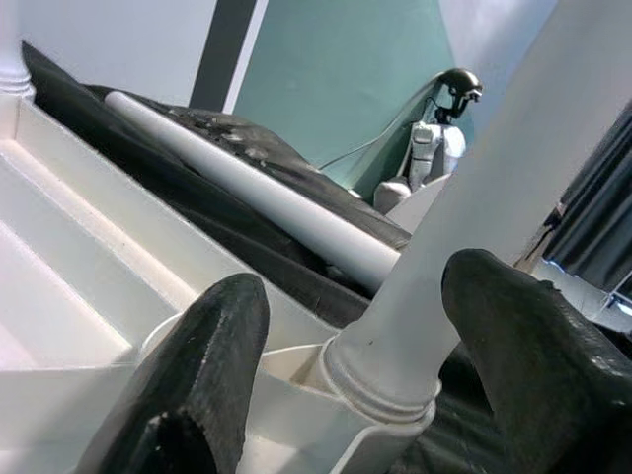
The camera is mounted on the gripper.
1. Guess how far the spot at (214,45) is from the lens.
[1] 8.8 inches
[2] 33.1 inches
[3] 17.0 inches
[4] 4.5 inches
[2]
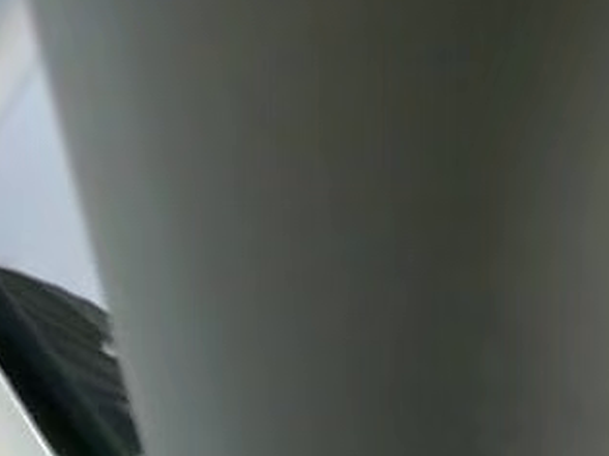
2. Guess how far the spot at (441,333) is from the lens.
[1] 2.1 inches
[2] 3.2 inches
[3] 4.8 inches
[1]
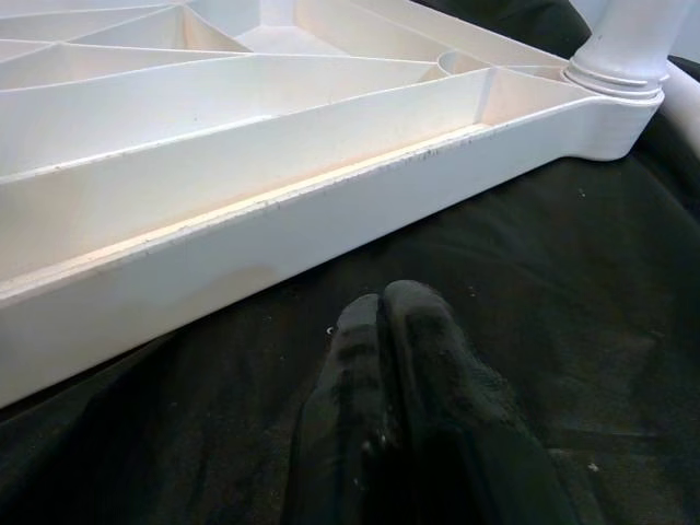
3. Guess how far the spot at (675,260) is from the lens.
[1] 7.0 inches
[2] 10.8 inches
[1]
